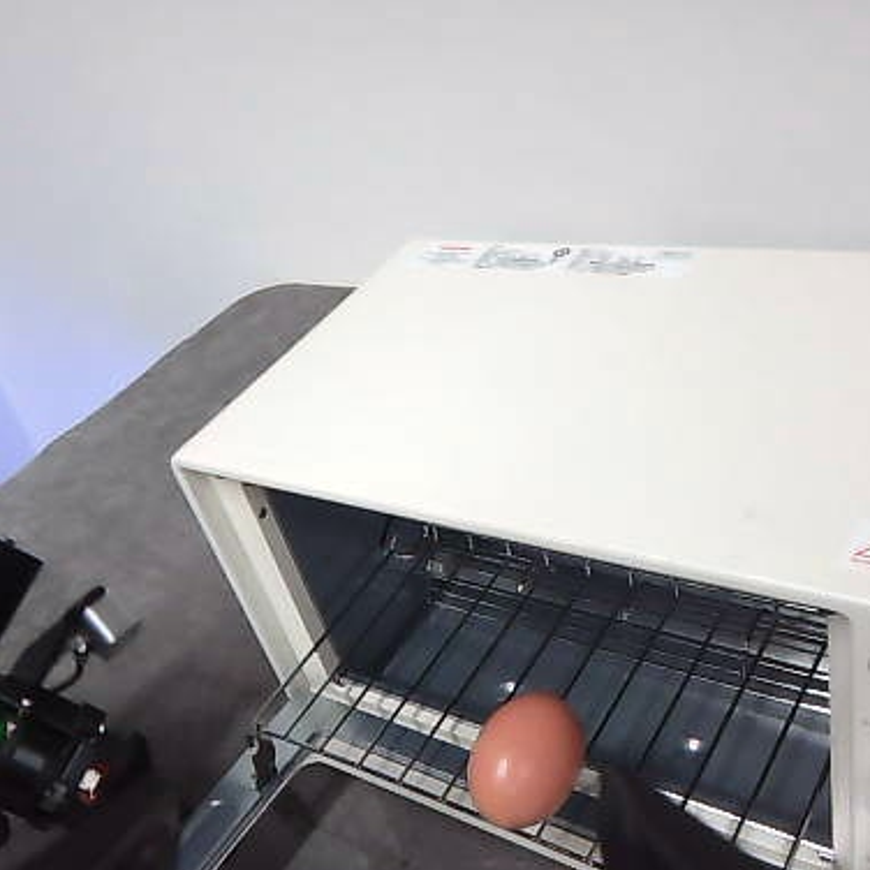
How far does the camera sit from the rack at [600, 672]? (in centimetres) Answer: 54.4 cm
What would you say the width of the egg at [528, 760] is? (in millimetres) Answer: 45 mm
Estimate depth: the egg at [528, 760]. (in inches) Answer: 17.3 in
